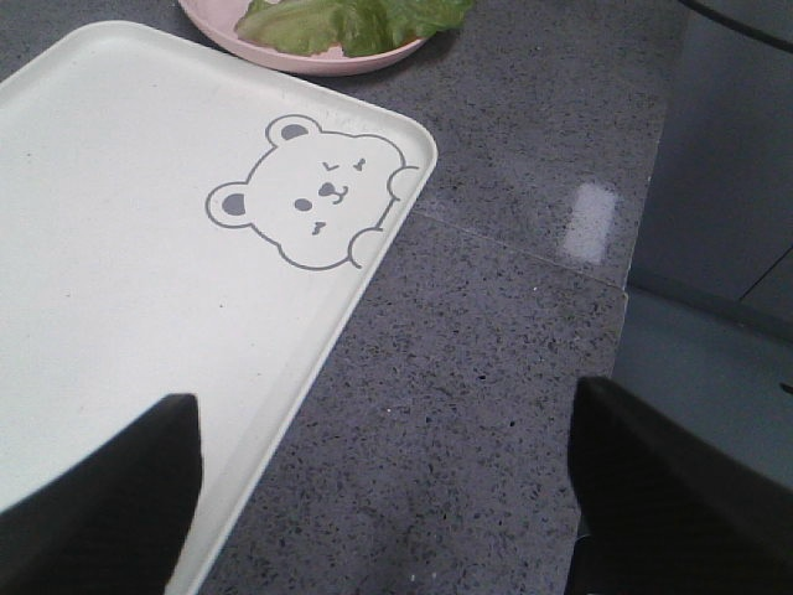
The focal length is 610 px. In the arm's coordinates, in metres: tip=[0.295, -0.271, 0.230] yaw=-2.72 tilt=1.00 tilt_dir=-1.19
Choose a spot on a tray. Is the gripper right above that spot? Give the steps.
Tray: at (207, 205)
Spot straight below the gripper: (344, 575)
Offset right in the picture ≈ -0.085 m
Offset up in the picture ≈ 0.192 m
Picture right, in the arm's axes = (cos(yaw), sin(yaw)) = (cos(-2.72), sin(-2.72)) = (-0.912, -0.409)
Picture up, in the arm's axes = (-sin(yaw), cos(yaw)) = (0.409, -0.912)
Move = offset right × picture right + offset up × picture up = -0.085 × (-0.912, -0.409) + 0.192 × (0.409, -0.912) = (0.156, -0.140) m
New position = tip + move = (0.295, -0.271) + (0.156, -0.140) = (0.451, -0.411) m
Length of the move = √(0.156² + (-0.140)²) = 0.210 m
Lined up (within 0.02 m)? 0.210 ≥ 0.02, so no
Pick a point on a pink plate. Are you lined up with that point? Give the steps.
Pink plate: at (221, 21)
Spot straight below the gripper: (344, 575)
Offset right in the picture ≈ -0.102 m
Offset up in the picture ≈ 0.362 m
Picture right, in the arm's axes = (cos(yaw), sin(yaw)) = (cos(-2.72), sin(-2.72)) = (-0.912, -0.409)
Picture up, in the arm's axes = (-sin(yaw), cos(yaw)) = (0.409, -0.912)
Move = offset right × picture right + offset up × picture up = -0.102 × (-0.912, -0.409) + 0.362 × (0.409, -0.912) = (0.241, -0.288) m
New position = tip + move = (0.295, -0.271) + (0.241, -0.288) = (0.536, -0.559) m
Length of the move = √(0.241² + (-0.288)²) = 0.376 m
Lined up (within 0.02 m)? 0.376 ≥ 0.02, so no
